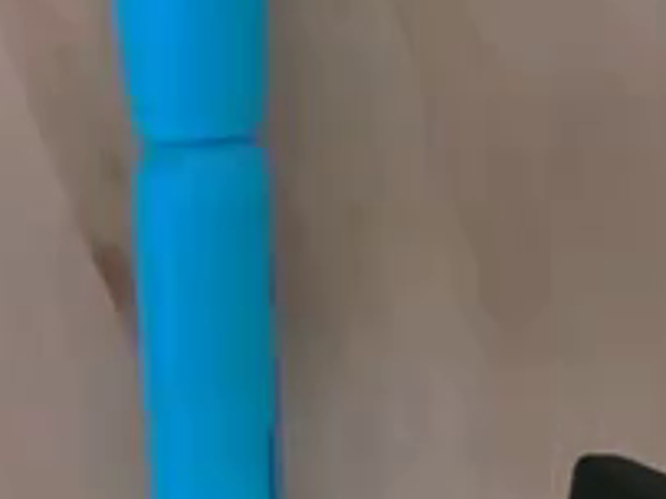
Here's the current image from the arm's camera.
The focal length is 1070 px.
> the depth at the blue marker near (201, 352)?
13.1 centimeters.
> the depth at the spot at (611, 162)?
14.4 centimeters.
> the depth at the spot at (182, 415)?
13.3 centimeters.
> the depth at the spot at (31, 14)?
13.4 centimeters.
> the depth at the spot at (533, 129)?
14.2 centimeters.
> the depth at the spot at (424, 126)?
14.1 centimeters.
